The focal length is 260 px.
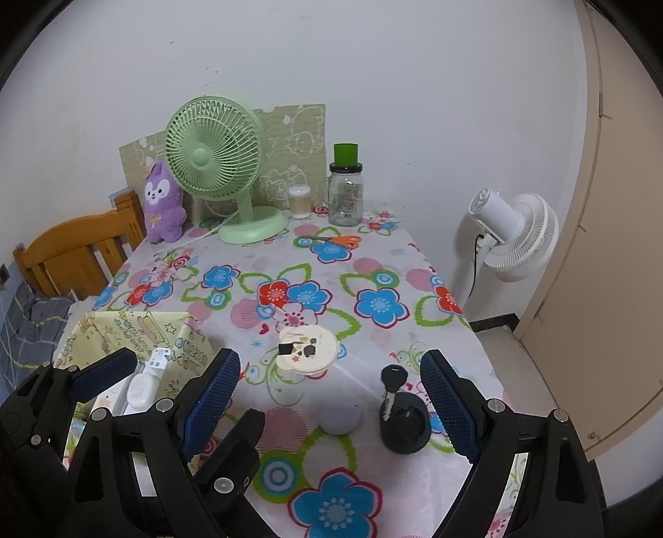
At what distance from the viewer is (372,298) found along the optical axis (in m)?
0.381

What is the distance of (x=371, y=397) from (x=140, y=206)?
77.3 centimetres

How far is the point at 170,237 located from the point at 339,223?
425mm

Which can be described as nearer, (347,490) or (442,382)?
(442,382)

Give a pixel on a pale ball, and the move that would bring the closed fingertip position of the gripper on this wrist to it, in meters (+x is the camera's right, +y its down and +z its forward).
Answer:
(338, 418), offset (0.008, 0.102, 0.107)

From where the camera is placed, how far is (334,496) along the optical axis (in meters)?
0.173

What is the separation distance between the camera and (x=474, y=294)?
1014 mm

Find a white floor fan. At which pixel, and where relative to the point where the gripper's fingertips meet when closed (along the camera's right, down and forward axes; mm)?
(514, 232), offset (509, -178, 428)

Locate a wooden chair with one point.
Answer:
[79, 248]

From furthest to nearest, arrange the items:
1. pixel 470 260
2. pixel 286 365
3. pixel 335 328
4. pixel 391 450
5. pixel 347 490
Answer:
pixel 470 260, pixel 335 328, pixel 286 365, pixel 391 450, pixel 347 490

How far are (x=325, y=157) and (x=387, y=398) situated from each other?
571 millimetres

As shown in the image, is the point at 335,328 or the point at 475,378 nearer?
the point at 475,378

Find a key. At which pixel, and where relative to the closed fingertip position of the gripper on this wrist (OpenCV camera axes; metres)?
[394,376], offset (0.074, 0.071, 0.144)

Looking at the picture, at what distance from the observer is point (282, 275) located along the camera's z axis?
17.07 inches

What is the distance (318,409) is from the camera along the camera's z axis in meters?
0.248

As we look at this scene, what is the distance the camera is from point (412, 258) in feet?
1.531

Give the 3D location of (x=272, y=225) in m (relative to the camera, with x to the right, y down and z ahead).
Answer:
(-0.127, -0.129, 0.551)

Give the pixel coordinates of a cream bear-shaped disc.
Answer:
(307, 352)

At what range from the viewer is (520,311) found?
3.636ft

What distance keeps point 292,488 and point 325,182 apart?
651 millimetres

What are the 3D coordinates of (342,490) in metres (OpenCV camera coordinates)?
(0.012, 0.191, 0.178)

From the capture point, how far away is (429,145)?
1.941 feet
